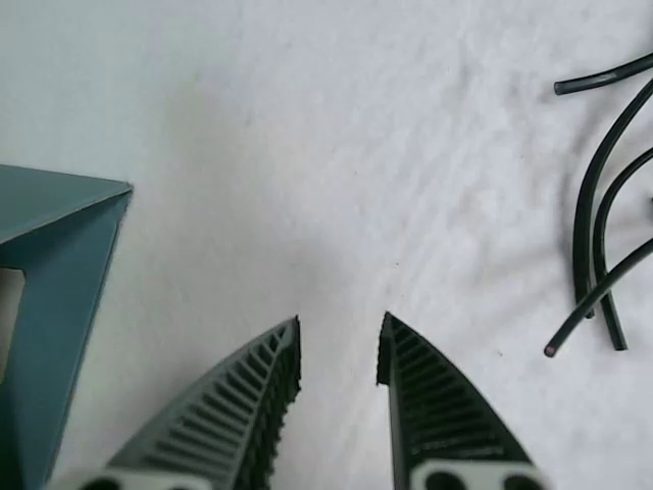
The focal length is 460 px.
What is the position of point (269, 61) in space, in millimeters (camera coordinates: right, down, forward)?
(-26, -83, 210)

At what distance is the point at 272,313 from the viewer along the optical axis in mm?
186

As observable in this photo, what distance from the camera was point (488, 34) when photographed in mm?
191

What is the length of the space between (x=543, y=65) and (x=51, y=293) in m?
0.231

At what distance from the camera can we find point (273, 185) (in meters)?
0.197

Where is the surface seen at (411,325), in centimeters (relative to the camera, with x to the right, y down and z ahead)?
(3.2, 3.0, 17.4)

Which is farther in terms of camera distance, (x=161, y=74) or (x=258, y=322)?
(x=161, y=74)

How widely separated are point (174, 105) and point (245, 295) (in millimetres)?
97

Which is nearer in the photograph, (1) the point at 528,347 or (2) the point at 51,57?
(1) the point at 528,347

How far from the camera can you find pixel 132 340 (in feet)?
0.643

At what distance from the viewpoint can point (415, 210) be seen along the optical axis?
0.182 meters

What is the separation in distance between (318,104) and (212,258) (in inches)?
3.18

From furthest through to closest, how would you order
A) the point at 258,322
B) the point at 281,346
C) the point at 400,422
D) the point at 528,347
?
the point at 258,322, the point at 528,347, the point at 281,346, the point at 400,422

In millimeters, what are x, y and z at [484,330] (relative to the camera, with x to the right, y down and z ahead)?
(57, 31, 169)

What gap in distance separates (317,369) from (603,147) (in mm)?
131

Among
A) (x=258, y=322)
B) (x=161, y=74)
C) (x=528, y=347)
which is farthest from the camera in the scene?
(x=161, y=74)

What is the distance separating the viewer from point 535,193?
0.175m

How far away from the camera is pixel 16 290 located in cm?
21.3

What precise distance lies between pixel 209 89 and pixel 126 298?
0.102 meters

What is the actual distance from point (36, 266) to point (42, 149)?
5.8 centimetres

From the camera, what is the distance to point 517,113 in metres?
0.182

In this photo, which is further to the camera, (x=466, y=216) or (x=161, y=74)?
(x=161, y=74)

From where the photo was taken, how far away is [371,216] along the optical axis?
186 millimetres
